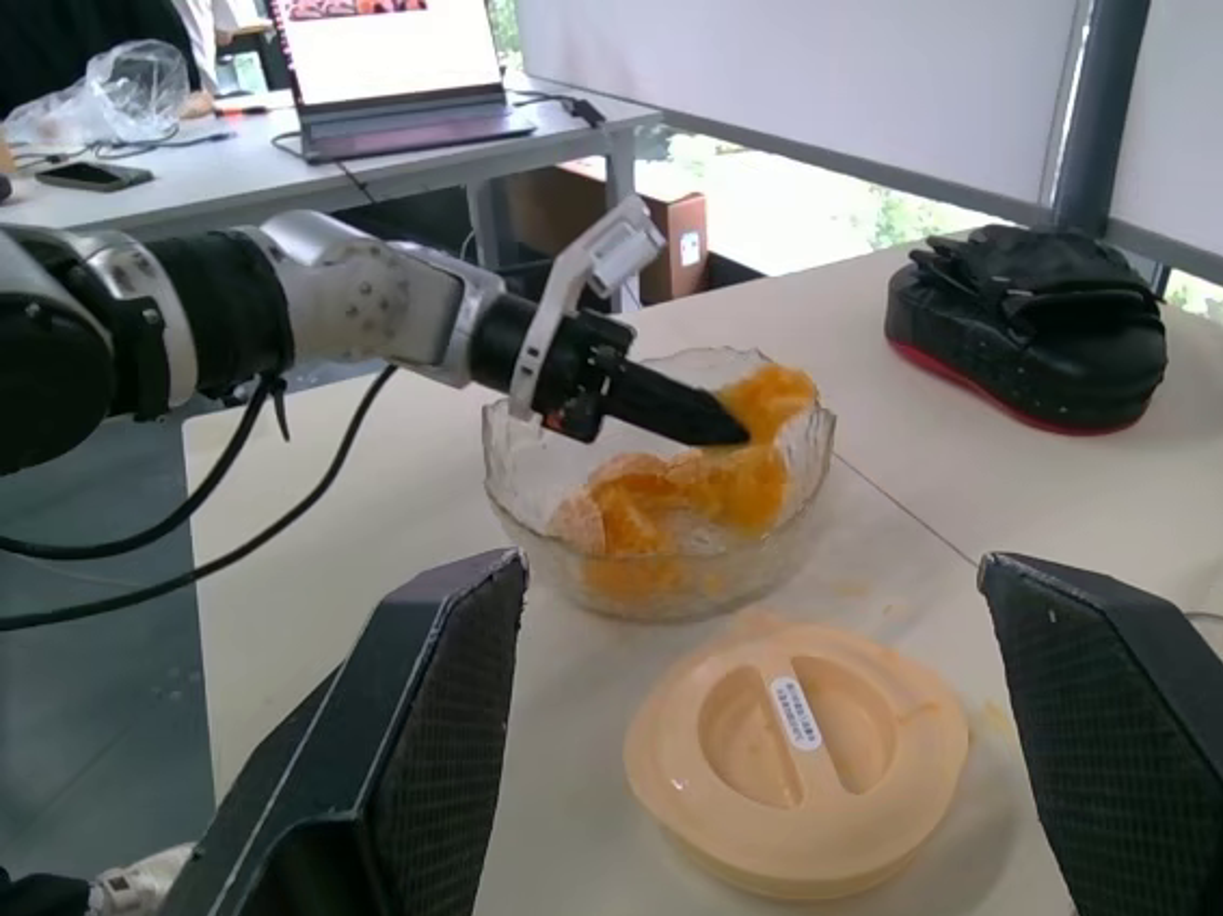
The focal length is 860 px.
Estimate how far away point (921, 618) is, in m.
0.429
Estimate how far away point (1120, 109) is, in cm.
90.9
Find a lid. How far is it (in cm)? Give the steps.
Location: (794, 750)
Edges: (656, 689), (933, 827)
Size in the image = sqrt((933 - 656)^2 + (827 - 689)^2) = 309 px
Real size ≈ 12.3 cm
Distance = focal length * real size / size in the image = 860 * 12.3 / 309 = 34.2 cm
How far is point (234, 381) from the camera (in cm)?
32.3
